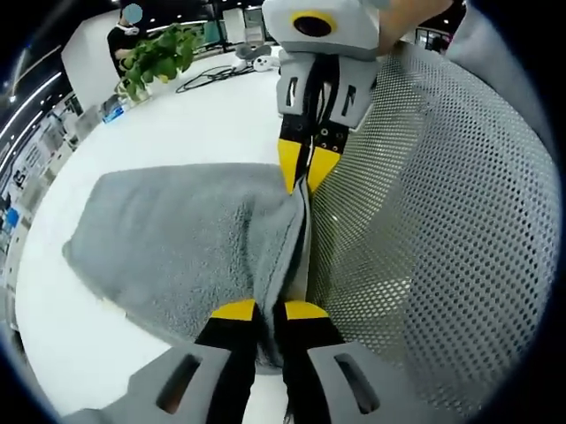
Would you say the white counter at pixel [212, 124] lies more than 40cm from where the camera is?
Answer: no
Estimate the true distance between the gray towel at pixel [186, 243] and the white counter at pixel [212, 124].
Answer: Around 23.5cm, point to point.
Farther one, the point at [167, 147] or the gray towel at pixel [186, 243]?
Answer: Farther: the point at [167, 147]
in the picture how much farther away the point at [138, 298] is than the point at [233, 311]
Answer: The gap is 2.8cm.
Need the camera-distance difference: the point at [248, 209] minus the point at [330, 101].
Answer: 3.3cm behind.
